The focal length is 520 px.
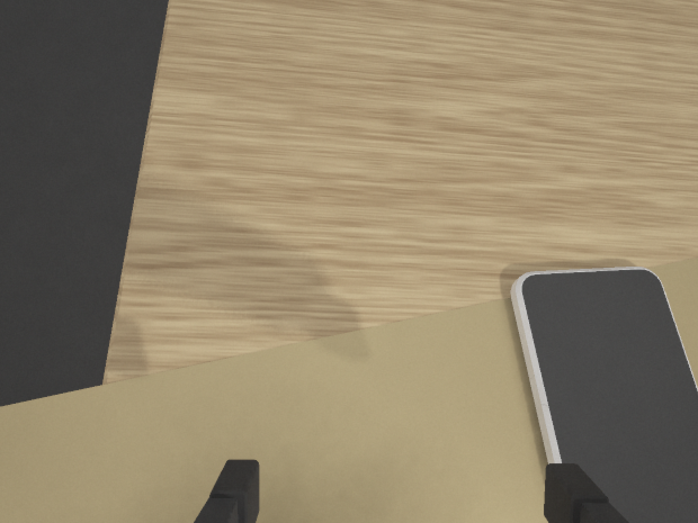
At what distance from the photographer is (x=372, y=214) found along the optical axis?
23.3cm

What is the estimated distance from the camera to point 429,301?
22.1 centimetres

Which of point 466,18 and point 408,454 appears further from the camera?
point 466,18

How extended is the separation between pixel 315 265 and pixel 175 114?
0.10 m

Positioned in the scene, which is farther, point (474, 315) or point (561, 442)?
point (474, 315)

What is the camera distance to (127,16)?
117.8cm

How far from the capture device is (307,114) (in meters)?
0.25

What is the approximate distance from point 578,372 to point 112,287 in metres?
0.90

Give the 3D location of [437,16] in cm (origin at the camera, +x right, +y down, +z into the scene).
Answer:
(4.8, -13.3, 28.5)

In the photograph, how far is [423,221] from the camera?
0.23 meters

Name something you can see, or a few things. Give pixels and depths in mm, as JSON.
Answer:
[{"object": "phone", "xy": [617, 390], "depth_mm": 208}]

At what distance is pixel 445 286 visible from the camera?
0.737 feet

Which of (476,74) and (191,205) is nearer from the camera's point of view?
(191,205)

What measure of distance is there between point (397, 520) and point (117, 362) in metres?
0.12

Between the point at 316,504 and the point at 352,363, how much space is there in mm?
52

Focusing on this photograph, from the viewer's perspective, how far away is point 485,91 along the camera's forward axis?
269 mm

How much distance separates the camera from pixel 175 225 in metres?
0.22

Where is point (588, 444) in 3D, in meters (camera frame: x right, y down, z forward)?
(0.090, 0.069, 0.198)
